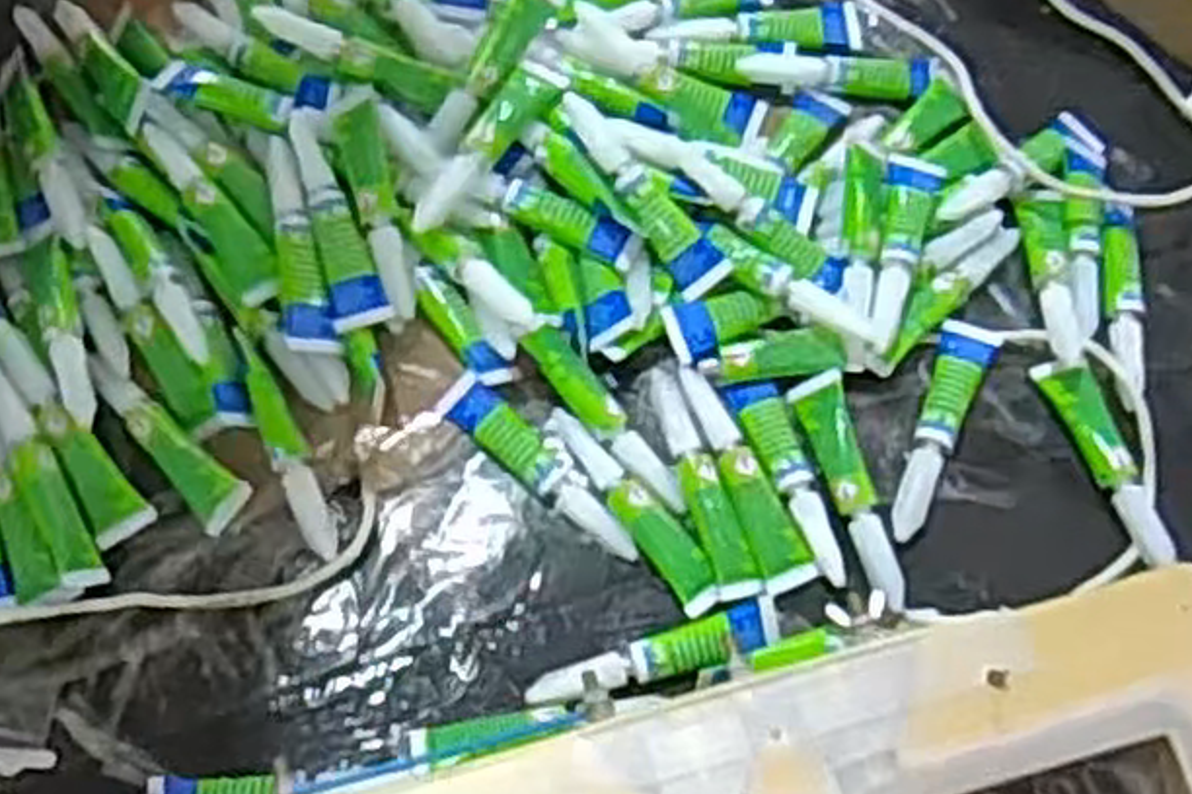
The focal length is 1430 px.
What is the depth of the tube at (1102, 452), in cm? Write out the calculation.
Edges: (1054, 362), (1175, 561)
Real size ≈ 7.9 cm
Apparent size = √((1175 − 1054)² + (561 − 362)²) = 233 px
Depth = focal length × real size ÷ apparent size = 1430 × 7.9 ÷ 233 = 48.5 cm
